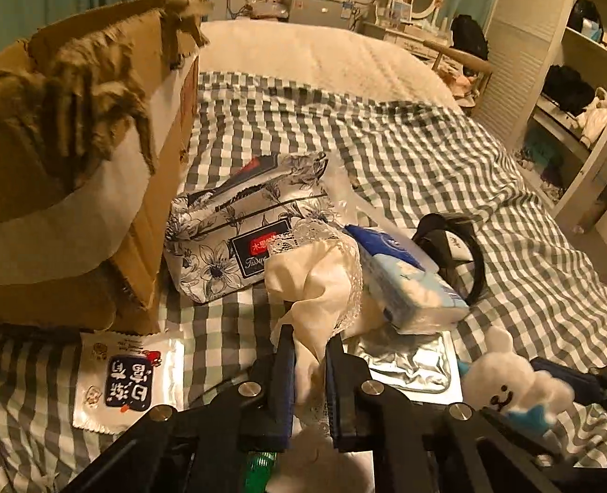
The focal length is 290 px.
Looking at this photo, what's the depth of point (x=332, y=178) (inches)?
7 inches
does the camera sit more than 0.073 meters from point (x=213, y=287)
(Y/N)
Y
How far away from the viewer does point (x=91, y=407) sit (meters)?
0.10 meters
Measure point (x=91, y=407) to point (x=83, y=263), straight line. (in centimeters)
9 centimeters
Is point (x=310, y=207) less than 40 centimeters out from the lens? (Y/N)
Y
